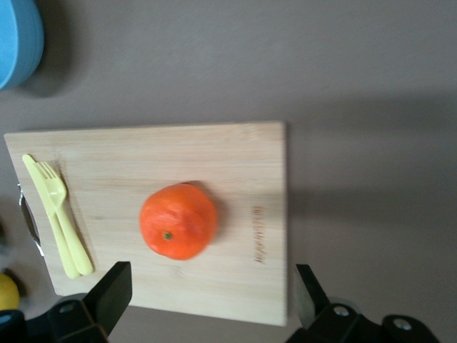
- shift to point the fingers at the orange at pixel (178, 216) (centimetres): left 3.6, up 1.7
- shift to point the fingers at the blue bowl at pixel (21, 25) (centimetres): left 17.5, up 18.6
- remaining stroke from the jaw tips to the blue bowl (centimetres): 9.6
